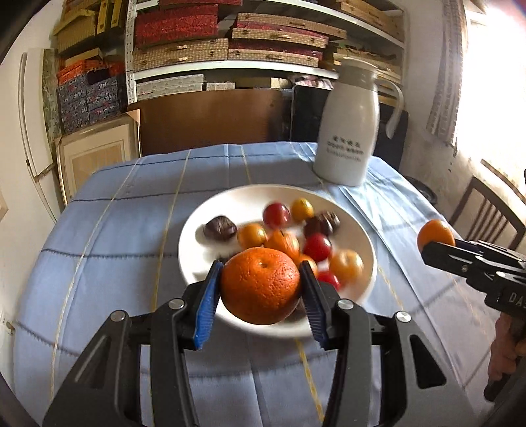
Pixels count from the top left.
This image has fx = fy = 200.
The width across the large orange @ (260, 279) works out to 4.1 cm.
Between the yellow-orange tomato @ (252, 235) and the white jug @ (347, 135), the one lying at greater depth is the white jug.
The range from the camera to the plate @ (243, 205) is 33.1 cm.
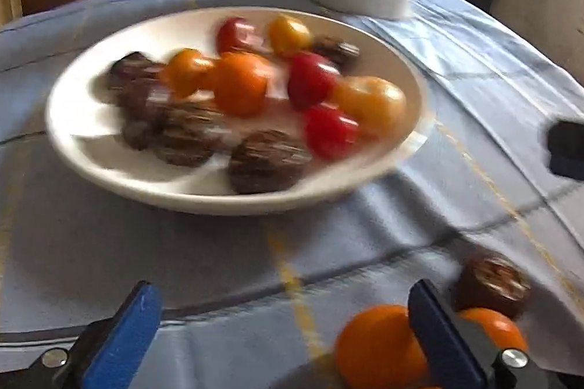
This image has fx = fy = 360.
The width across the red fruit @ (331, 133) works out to 3.1 cm.
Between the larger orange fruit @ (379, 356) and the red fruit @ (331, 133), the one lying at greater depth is the red fruit.
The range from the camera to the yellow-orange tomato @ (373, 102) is 19.9 cm.
